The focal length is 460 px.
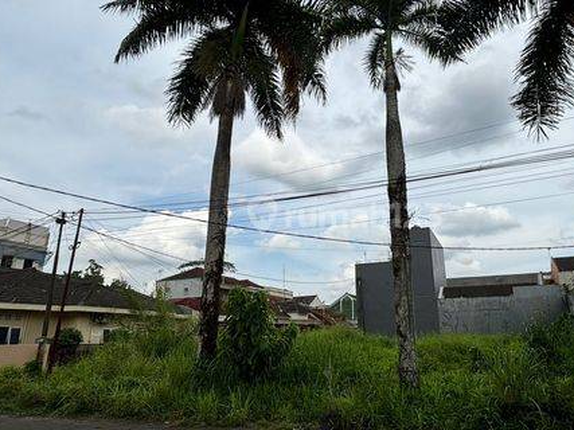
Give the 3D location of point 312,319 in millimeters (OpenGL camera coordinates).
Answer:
(2568, -9787, -42992)

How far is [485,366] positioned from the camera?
28.8ft

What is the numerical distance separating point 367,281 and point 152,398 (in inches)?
641

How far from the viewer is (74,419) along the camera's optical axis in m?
8.51

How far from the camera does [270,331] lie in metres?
8.96

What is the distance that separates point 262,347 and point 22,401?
522 cm

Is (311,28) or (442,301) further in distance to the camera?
(442,301)

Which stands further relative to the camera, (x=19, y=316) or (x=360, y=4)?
(x=19, y=316)

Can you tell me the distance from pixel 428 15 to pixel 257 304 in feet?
24.2

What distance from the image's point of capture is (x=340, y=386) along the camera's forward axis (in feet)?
27.4

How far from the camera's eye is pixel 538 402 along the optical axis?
524cm

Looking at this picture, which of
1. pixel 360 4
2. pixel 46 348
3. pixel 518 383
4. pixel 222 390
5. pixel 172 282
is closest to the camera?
pixel 518 383

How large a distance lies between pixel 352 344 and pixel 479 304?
1062 centimetres

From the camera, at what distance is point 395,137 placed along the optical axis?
8.65 m

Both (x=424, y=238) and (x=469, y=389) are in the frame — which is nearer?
(x=469, y=389)

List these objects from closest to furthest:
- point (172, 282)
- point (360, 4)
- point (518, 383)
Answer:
point (518, 383), point (360, 4), point (172, 282)

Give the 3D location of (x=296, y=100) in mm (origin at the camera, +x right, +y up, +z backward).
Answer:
(307, 3095, -12408)

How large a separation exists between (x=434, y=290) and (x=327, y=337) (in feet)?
36.0

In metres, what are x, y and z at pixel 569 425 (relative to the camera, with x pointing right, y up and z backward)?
(3.30, -2.47, -4.98)

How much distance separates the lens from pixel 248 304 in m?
8.88

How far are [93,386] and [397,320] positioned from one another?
236 inches

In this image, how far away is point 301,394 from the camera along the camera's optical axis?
7.90 meters

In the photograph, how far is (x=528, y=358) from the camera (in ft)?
26.2
